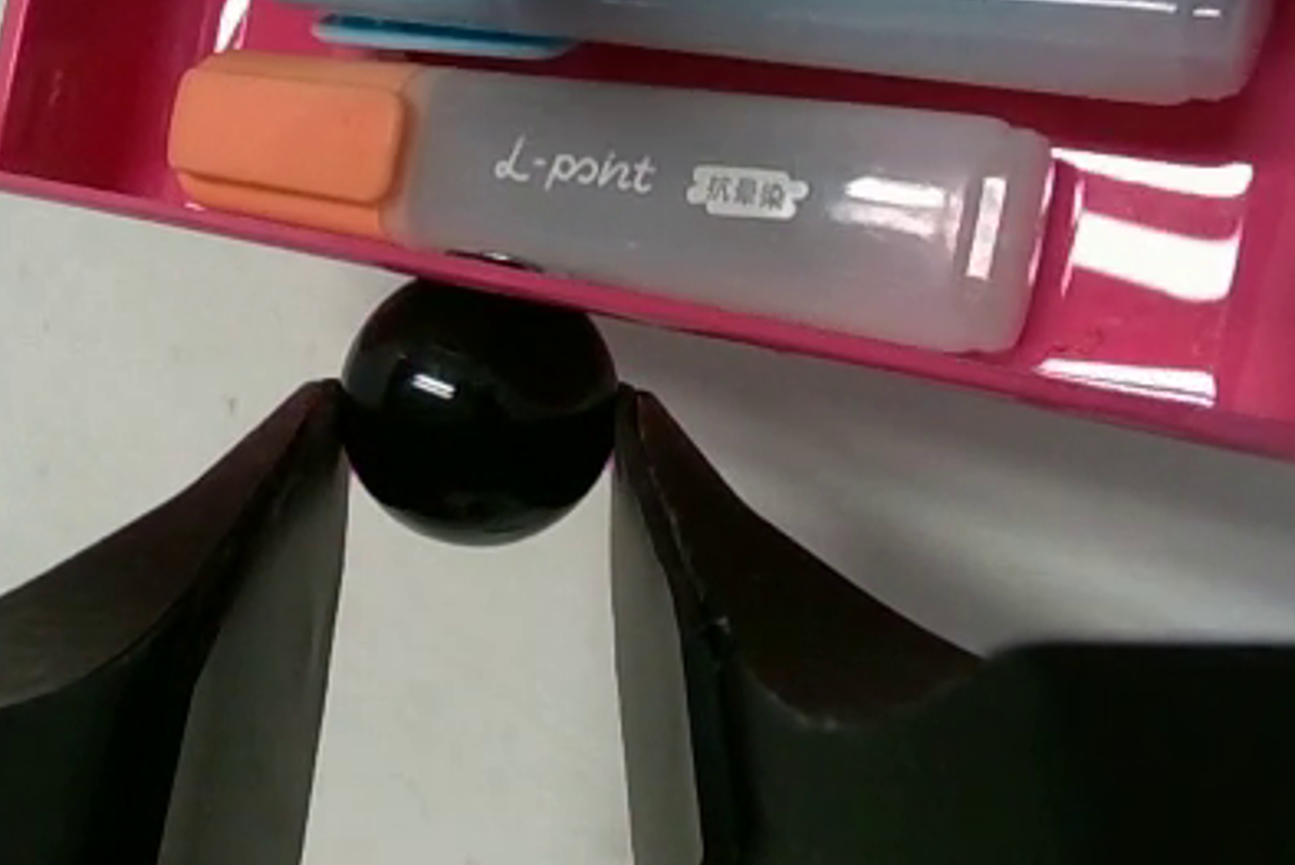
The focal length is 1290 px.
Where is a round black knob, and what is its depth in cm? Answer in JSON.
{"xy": [481, 399], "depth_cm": 13.2}
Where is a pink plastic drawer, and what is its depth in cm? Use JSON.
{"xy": [1253, 251], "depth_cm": 12.2}
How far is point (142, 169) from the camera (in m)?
0.19
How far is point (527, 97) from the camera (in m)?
0.15
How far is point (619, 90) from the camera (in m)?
0.14
